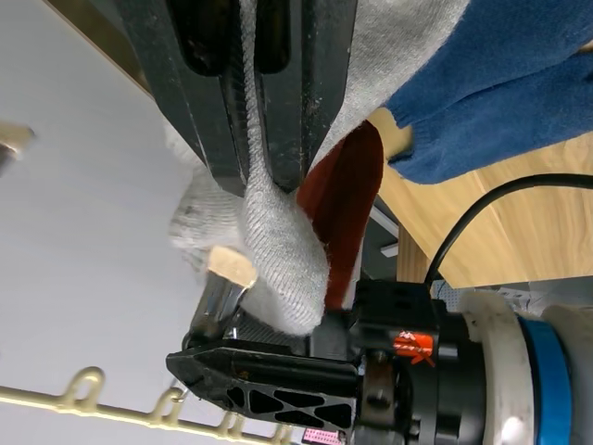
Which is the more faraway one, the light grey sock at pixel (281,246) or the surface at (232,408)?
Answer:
Of the pair the light grey sock at pixel (281,246) and the surface at (232,408), the one farther out is the surface at (232,408).
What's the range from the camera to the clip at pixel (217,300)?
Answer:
The depth of the clip at pixel (217,300) is 0.140 m.
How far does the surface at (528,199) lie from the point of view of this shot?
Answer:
Seen from the camera, the surface at (528,199) lies at a depth of 0.376 m.
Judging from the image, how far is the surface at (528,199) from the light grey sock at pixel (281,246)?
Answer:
The real-world distance between the surface at (528,199) and the light grey sock at pixel (281,246) is approximately 0.378 m.
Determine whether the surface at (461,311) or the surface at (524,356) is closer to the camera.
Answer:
When the surface at (461,311) and the surface at (524,356) are compared by distance to the camera, the closer is the surface at (524,356).
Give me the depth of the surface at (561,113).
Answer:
The depth of the surface at (561,113) is 0.276 m.
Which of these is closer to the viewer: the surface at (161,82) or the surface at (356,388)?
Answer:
The nearer to the camera, of the surface at (161,82) and the surface at (356,388), is the surface at (161,82).
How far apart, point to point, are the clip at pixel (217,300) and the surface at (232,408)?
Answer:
The distance from the clip at pixel (217,300) to the surface at (232,408) is 0.039 m.
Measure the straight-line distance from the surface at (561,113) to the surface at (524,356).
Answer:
A straight line from the surface at (561,113) to the surface at (524,356) would be 0.247 m long.
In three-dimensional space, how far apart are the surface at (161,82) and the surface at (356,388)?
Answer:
The 3D distance between the surface at (161,82) and the surface at (356,388) comes to 0.105 m.
